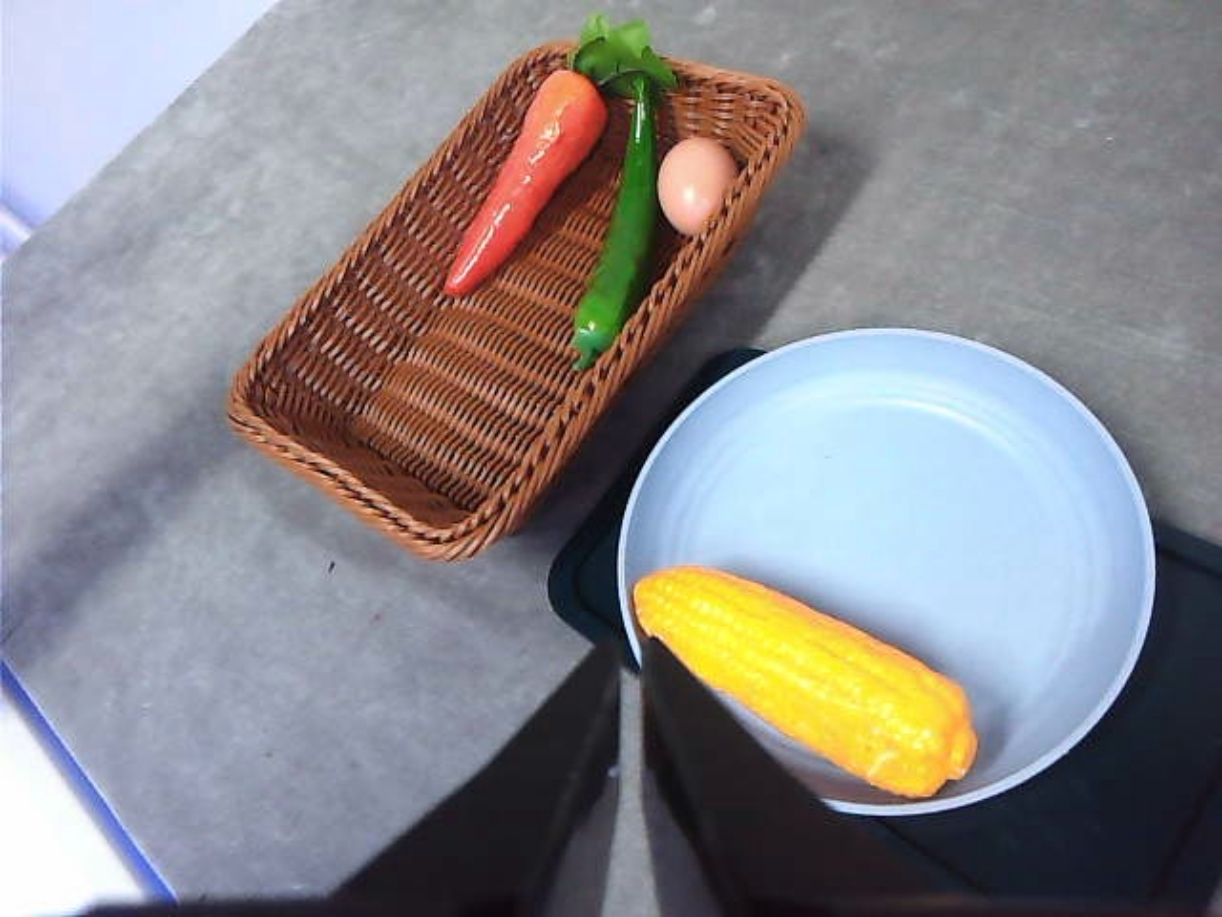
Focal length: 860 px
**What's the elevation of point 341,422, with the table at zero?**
~1.6 centimetres

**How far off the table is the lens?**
~34.9 centimetres

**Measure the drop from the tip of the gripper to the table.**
~23.4 centimetres

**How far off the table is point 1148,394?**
~0.0 centimetres

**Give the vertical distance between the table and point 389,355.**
~1.6 centimetres

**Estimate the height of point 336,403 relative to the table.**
~2.0 centimetres

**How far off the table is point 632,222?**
~4.3 centimetres

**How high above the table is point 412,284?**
~3.0 centimetres

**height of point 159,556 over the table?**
~0.0 centimetres

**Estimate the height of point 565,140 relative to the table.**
~5.6 centimetres

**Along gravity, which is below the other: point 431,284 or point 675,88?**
point 431,284

